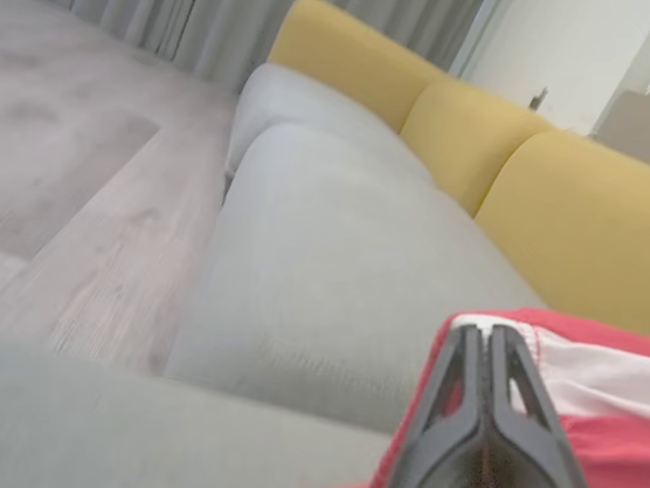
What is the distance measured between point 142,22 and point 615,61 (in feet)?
8.300

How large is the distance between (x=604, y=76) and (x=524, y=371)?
2.047m

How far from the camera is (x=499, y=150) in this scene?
64.56 inches

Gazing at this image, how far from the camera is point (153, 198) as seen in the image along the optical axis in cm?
162.4

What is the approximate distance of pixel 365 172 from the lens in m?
1.175

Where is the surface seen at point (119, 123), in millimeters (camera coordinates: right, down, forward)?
(-628, -377, 2086)

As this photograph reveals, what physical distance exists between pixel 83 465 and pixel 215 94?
10.339 ft

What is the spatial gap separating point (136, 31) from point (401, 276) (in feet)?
10.223

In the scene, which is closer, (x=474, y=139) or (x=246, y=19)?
(x=474, y=139)

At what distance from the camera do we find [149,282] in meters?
1.223

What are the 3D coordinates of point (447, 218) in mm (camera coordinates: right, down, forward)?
(253, -56, 1189)

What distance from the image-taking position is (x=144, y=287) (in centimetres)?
119.9

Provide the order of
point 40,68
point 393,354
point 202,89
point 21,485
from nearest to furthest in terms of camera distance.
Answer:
1. point 21,485
2. point 393,354
3. point 40,68
4. point 202,89

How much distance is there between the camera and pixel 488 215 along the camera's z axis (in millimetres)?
1549

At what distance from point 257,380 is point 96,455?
0.822 ft

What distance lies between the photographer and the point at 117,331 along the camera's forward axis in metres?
1.040

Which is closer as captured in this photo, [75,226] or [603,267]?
[603,267]

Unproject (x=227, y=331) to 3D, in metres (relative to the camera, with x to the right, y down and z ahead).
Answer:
(-0.087, 0.083, 0.569)

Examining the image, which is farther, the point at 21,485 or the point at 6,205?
the point at 6,205

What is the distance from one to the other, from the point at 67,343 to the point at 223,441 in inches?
28.36

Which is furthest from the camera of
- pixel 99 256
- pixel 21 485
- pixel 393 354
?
pixel 99 256

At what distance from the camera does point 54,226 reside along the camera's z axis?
1281 mm

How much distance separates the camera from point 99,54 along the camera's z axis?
2862 millimetres
